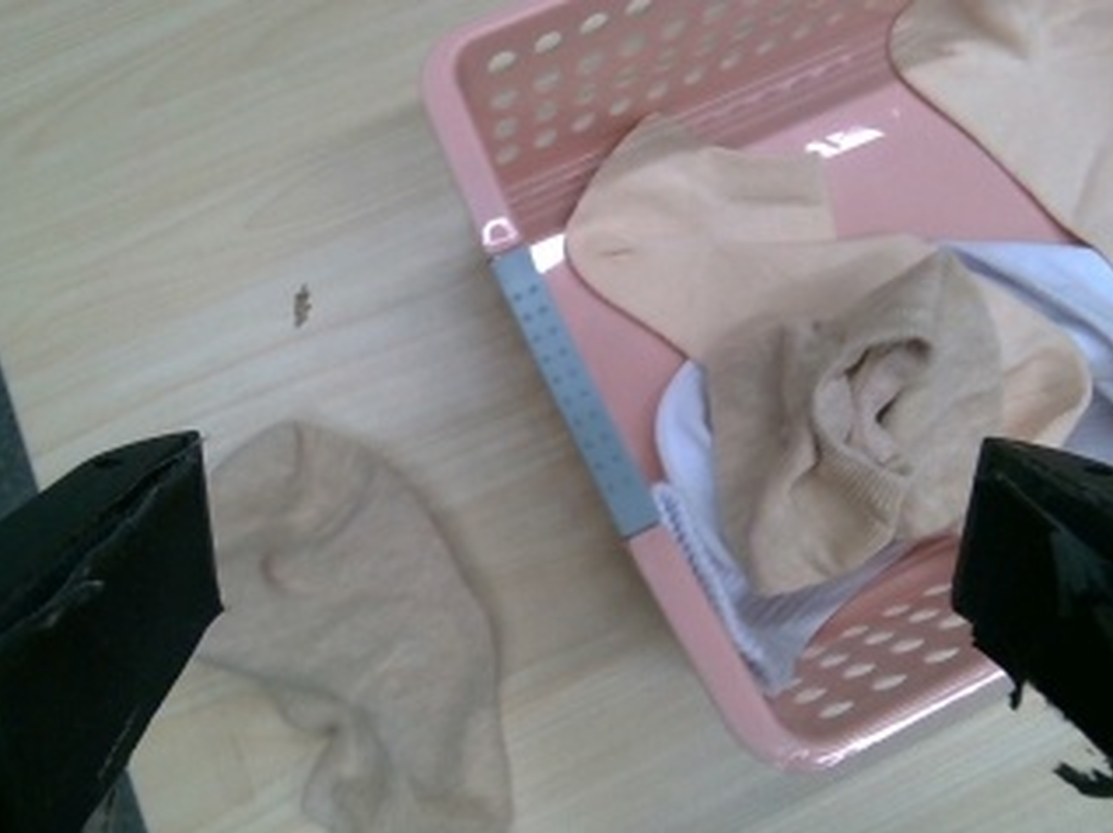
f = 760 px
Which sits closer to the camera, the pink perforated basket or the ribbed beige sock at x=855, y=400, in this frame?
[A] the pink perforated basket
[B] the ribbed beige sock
[B] the ribbed beige sock
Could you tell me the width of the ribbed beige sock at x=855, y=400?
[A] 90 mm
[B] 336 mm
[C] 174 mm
[A] 90 mm
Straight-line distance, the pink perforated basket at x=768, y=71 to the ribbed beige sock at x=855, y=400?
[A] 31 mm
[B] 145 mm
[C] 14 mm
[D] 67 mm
[B] 145 mm
